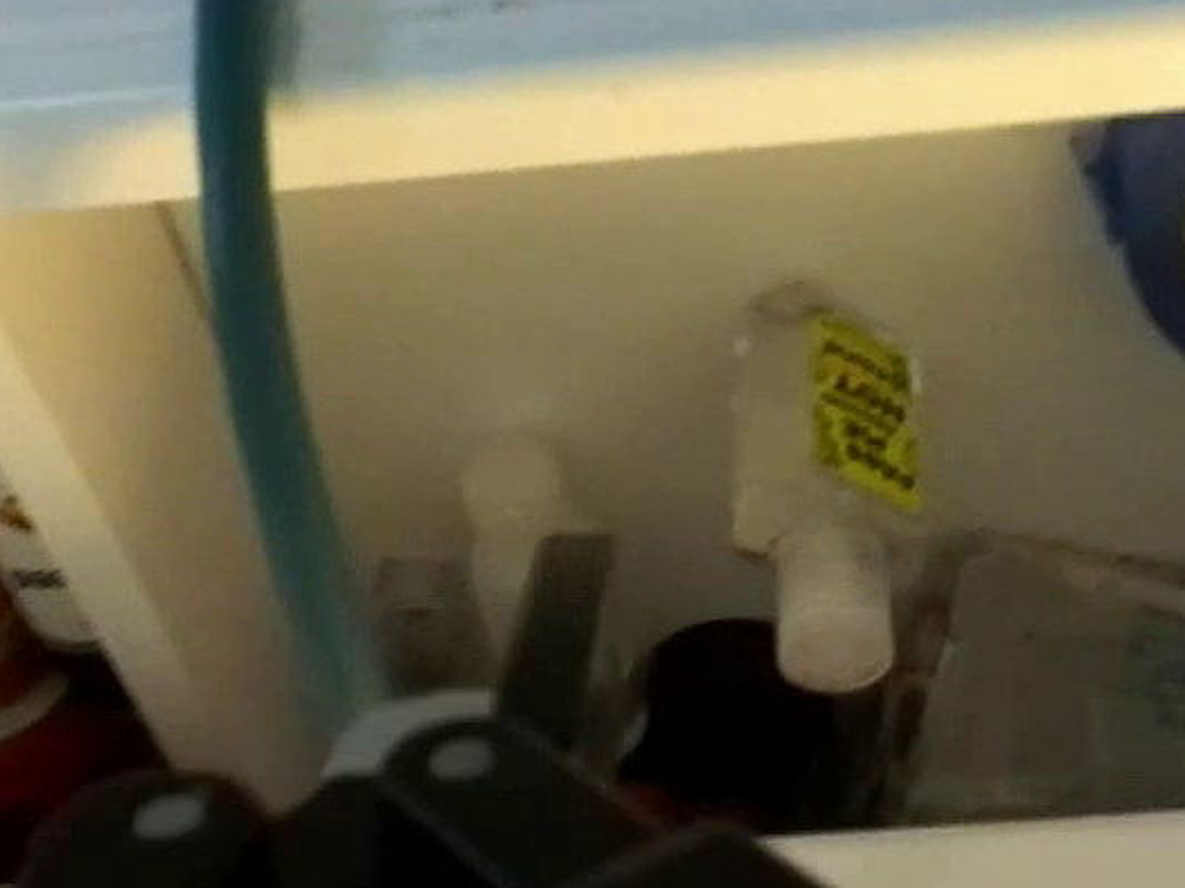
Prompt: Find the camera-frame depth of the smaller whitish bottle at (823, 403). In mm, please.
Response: 350

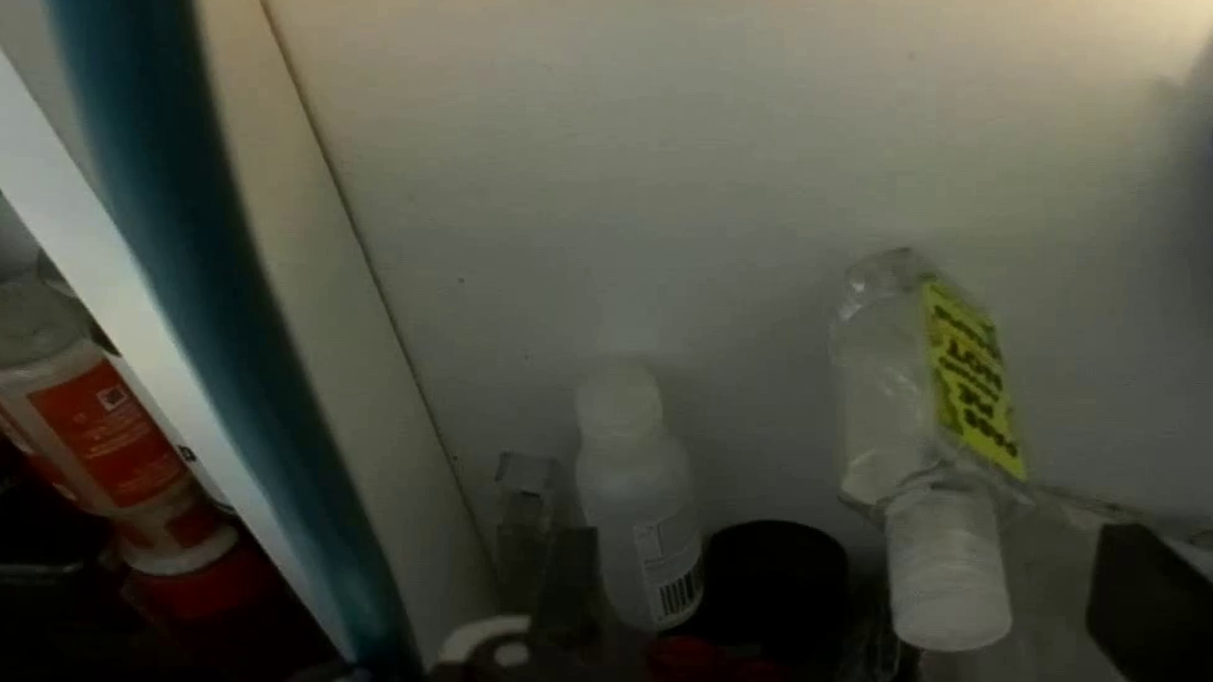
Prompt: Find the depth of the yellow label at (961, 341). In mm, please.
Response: 212

